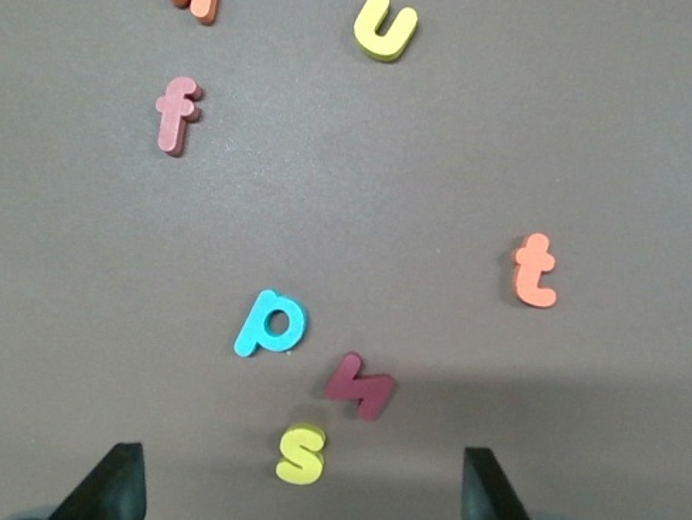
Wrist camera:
the spot at pixel (x=350, y=456) depth (from camera) (meters): 0.24
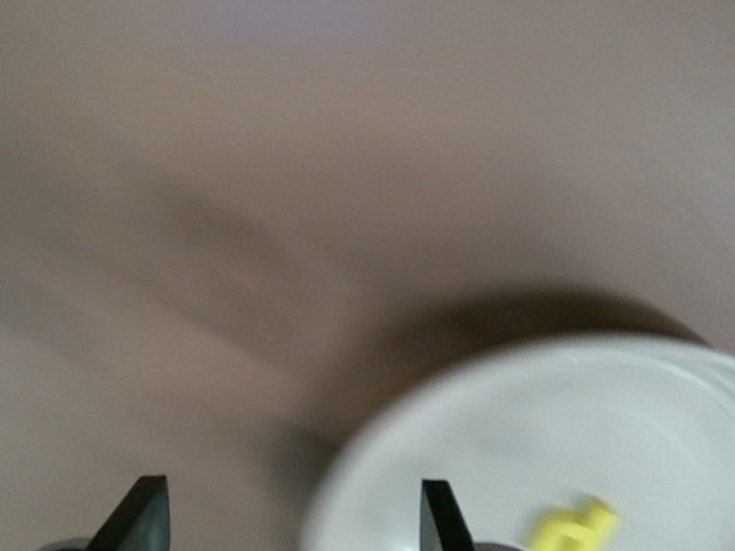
the spot at pixel (x=505, y=418) depth (from camera) (meters): 0.21
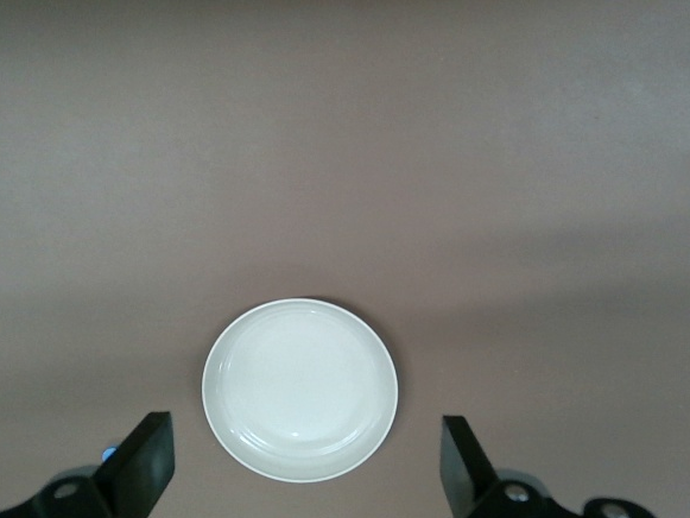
the spot at pixel (x=58, y=490) depth (from camera) (meters): 0.10
